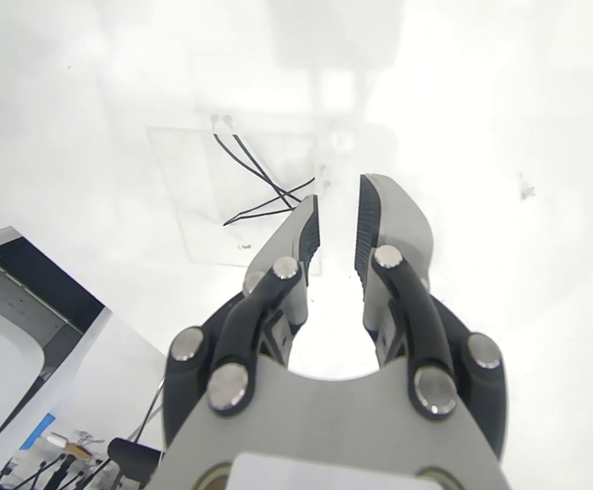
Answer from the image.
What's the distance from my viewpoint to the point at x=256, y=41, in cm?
Close to 13.8 centimetres.
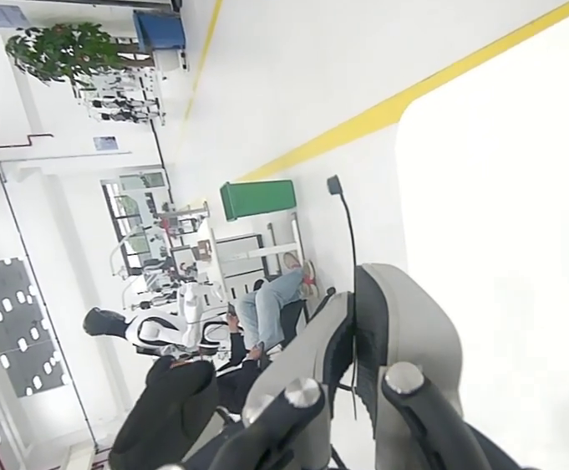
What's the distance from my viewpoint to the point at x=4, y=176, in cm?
Close to 626.7 centimetres.
